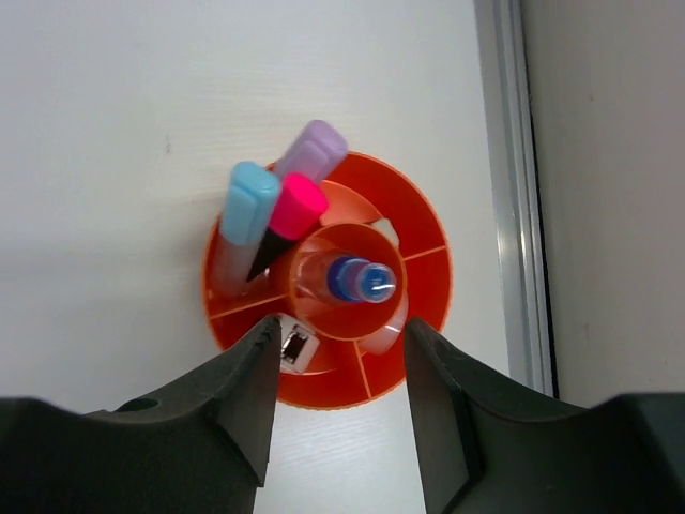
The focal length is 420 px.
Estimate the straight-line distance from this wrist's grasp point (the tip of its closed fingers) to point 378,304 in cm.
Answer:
8.2

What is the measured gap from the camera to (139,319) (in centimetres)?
29.4

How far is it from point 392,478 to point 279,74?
1.119ft

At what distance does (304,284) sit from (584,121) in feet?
1.099

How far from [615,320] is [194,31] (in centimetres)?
43.3

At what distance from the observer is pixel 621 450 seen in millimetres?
37

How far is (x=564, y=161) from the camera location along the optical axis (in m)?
0.420

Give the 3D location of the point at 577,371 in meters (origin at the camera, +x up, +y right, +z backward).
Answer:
(-0.115, 0.237, -0.431)

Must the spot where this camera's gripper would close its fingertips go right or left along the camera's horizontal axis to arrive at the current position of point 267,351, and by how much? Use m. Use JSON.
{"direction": "left", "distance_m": 0.021}

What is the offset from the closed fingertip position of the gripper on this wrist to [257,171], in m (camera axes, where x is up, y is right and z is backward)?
(0.063, -0.039, -0.040)

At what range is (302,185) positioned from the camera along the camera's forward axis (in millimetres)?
206

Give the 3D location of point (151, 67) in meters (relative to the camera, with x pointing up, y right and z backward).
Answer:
(0.137, -0.140, -0.297)

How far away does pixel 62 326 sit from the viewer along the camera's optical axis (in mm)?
280

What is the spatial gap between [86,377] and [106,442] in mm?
290

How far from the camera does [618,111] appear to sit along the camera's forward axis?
1.193ft

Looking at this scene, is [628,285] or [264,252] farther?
[628,285]

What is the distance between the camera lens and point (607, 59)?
36.7cm

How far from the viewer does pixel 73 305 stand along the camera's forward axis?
28.1 cm

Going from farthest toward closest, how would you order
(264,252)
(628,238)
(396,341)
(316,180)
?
(628,238)
(396,341)
(264,252)
(316,180)

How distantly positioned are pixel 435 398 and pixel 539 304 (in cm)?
38.5

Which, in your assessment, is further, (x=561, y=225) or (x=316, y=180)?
(x=561, y=225)

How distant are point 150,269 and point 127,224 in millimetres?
35

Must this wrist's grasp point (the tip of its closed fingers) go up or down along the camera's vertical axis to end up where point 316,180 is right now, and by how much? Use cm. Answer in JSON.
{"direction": "up", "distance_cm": 6.4}

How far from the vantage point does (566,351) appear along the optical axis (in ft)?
1.444

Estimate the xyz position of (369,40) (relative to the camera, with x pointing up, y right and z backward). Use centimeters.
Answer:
(18.3, 1.8, -34.8)

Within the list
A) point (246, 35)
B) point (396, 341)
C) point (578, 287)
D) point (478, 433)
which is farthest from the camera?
point (578, 287)

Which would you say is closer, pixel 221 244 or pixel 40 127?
pixel 221 244
